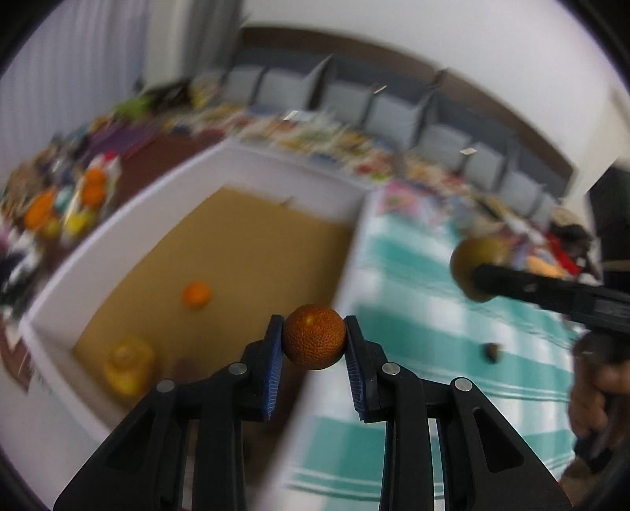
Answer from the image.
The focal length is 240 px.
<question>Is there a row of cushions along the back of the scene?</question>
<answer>Yes, a row of grey cushions is visible along the back.</answer>
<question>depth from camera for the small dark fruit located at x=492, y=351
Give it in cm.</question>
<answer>Approx. 31.2 cm</answer>
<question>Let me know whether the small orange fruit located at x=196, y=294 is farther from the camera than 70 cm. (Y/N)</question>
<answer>N</answer>
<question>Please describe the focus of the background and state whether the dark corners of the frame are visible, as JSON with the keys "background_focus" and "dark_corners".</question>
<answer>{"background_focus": "blurred", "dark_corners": true}</answer>
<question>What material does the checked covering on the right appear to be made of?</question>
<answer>Woven fabric</answer>
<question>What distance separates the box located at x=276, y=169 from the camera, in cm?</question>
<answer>Approx. 43.0 cm</answer>
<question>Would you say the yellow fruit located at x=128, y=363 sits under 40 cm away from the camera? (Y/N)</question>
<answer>Y</answer>
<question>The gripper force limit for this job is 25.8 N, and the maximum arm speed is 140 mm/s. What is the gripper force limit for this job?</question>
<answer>The gripper force limit for this job is 25.8 N.</answer>
